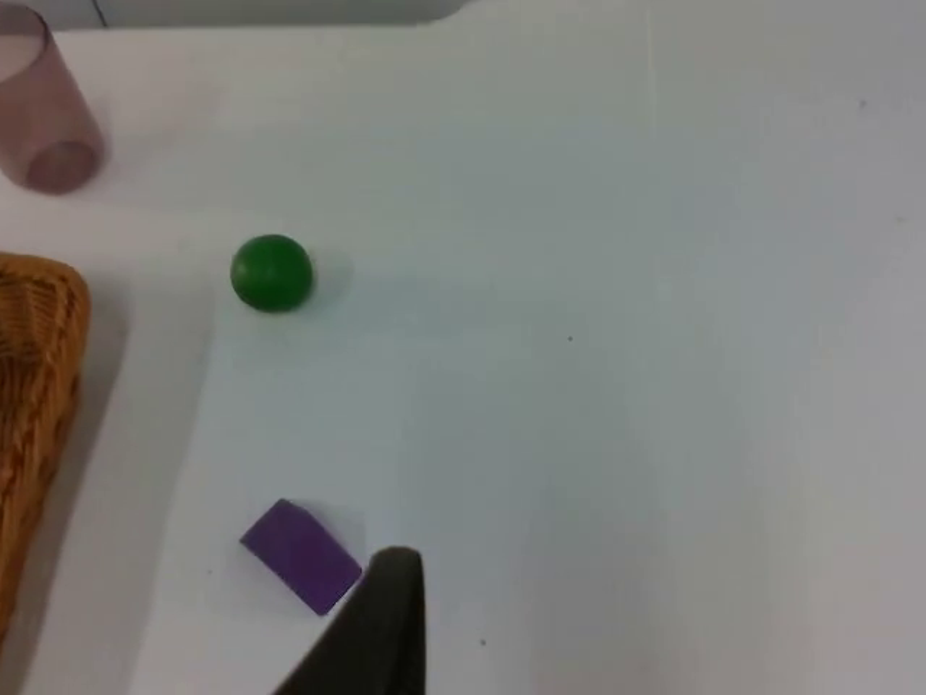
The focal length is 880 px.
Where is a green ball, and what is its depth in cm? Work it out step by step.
Pixel: (271, 274)
Edge pixels: (230, 274), (313, 274)
Apparent span = 313 − 230 = 83 px
Actual span ≈ 4.5 cm
Depth = focal length × actual span / apparent span = 880 × 4.5 / 83 = 47.7 cm
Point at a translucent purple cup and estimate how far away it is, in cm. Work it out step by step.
Pixel: (44, 138)
Edge pixels: (53, 35), (53, 194)
Apparent span = 194 − 35 = 159 px
Actual span ≈ 9.8 cm
Depth = focal length × actual span / apparent span = 880 × 9.8 / 159 = 54.2 cm
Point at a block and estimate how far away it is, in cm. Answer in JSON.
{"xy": [300, 555], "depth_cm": 41.7}
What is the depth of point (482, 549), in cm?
43.2
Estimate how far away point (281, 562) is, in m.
0.415
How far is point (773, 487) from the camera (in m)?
0.441
